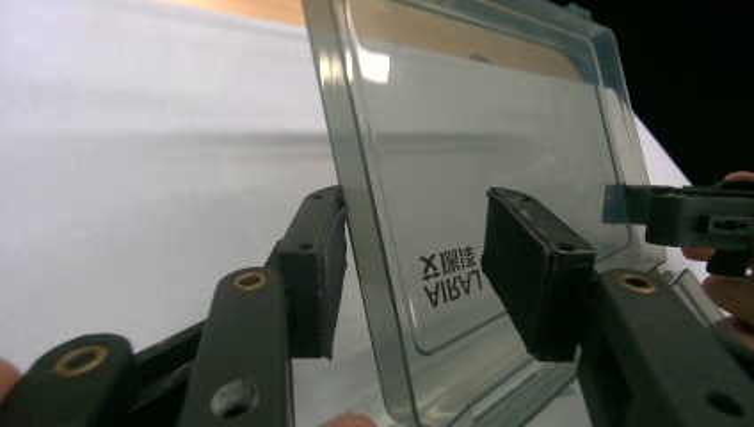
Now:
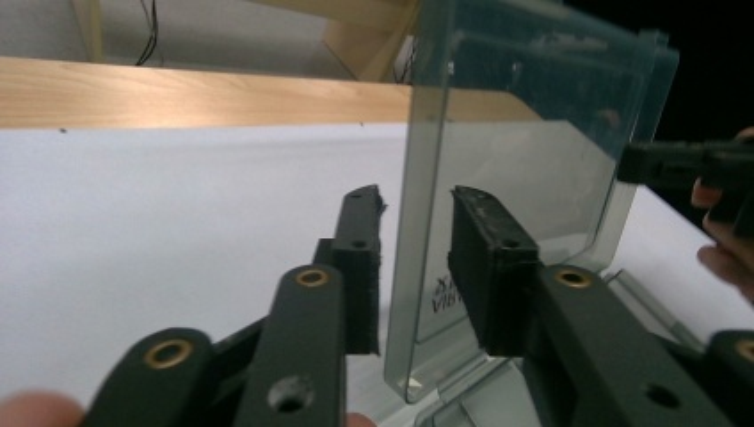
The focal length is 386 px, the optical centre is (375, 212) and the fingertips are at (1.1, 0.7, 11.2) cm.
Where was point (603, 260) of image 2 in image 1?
[655, 257]
